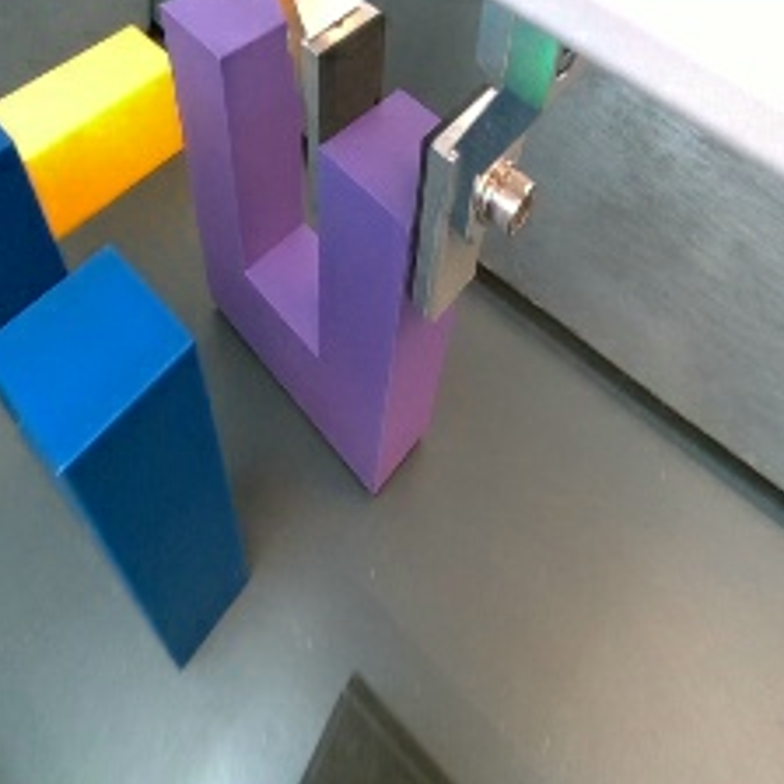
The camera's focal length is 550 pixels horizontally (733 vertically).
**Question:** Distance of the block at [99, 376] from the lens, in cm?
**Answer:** about 10.3 cm

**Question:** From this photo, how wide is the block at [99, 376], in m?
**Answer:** about 0.031 m

